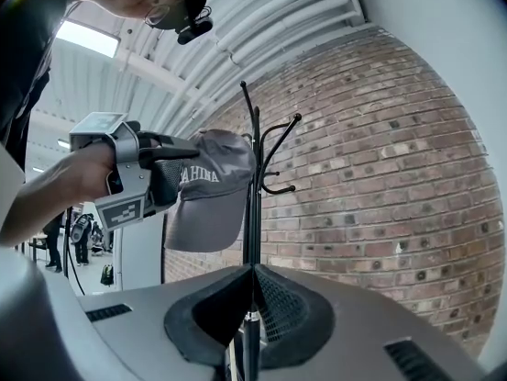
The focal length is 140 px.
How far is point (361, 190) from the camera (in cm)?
45.2
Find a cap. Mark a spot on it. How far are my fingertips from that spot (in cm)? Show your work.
Where the fingertips would meet: at (243, 259), depth: about 10.7 cm
Cap: at (214, 183), depth: about 20.3 cm
Ahead = object depth - fingertip depth = 20.3 - 10.7 = 9.6 cm
Right of the fingertips: about -4.9 cm
Down from the fingertips: about -7.0 cm
Straight-line distance = sqrt(ahead^2 + right^2 + down^2) = sqrt(9.6^2 + (-4.9)^2 + (-7.0)^2) = 12.9 cm
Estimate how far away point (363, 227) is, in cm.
42.4
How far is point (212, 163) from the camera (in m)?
0.23
